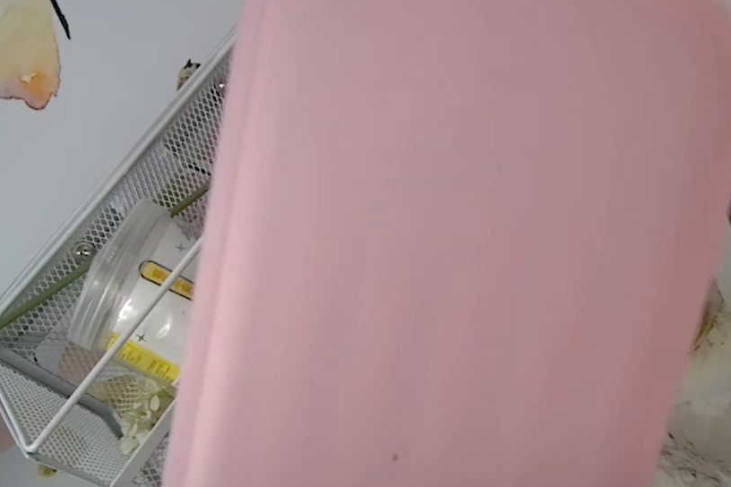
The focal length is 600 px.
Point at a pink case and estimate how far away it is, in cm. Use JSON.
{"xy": [487, 122], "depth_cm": 8.1}
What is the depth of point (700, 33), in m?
0.080
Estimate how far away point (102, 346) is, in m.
0.313
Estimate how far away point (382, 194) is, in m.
0.083
